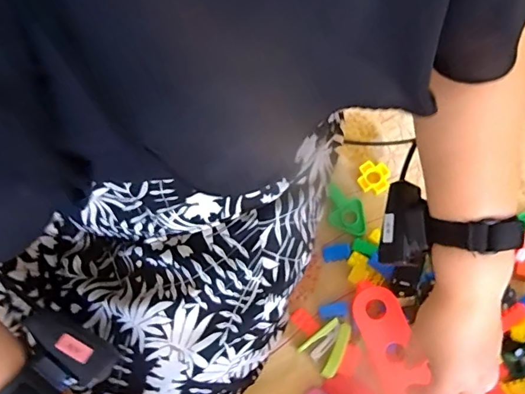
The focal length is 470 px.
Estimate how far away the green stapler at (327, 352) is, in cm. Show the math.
Edge pixels: (312, 362), (350, 325)
True size ≈ 5.8 cm
Apparent size = √((350 − 312)² + (362 − 325)²) = 53 px
Depth = focal length × true size ÷ apparent size = 470 × 5.8 ÷ 53 = 51.4 cm
